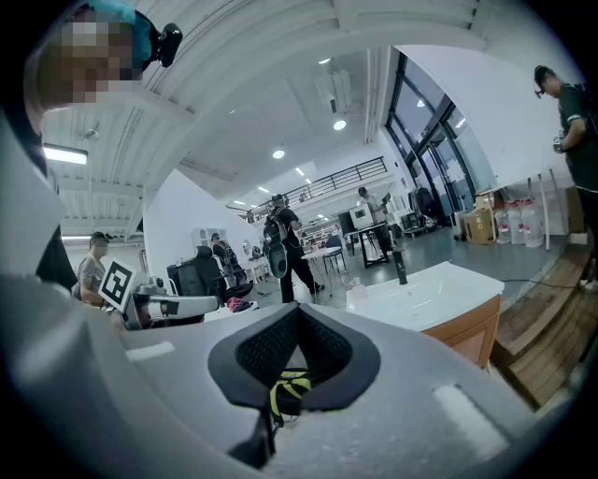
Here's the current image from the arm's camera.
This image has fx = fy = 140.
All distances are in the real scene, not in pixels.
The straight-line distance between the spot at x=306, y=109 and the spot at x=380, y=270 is 19 feet.
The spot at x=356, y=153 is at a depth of 19 feet.
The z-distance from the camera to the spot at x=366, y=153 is 19 feet.
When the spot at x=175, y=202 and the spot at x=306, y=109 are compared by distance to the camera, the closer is the spot at x=175, y=202.
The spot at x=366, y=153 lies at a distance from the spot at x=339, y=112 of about 7 feet.
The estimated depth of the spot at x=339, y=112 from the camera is 14 feet.
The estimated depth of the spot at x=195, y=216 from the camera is 10 feet.
